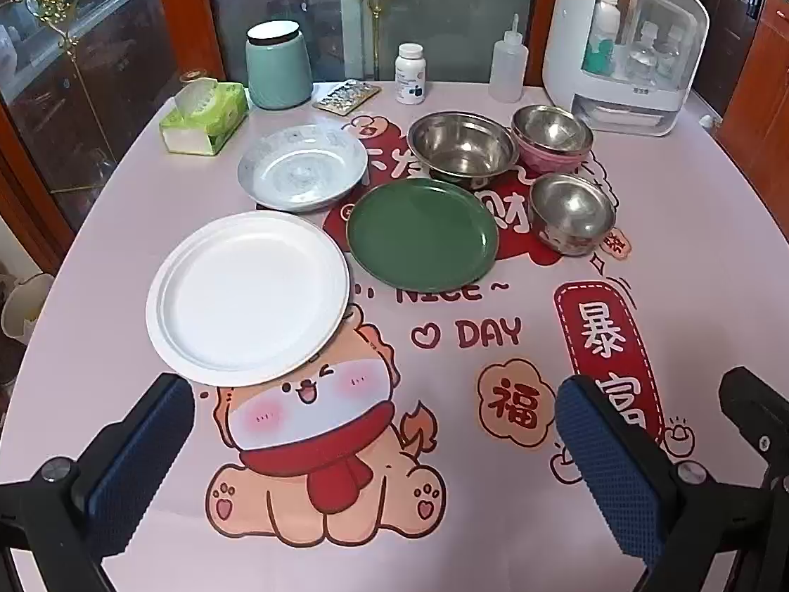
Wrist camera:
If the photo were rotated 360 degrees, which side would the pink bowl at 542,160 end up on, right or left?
right
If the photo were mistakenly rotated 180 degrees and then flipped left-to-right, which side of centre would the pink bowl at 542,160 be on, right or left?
right
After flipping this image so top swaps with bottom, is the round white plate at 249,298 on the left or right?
left
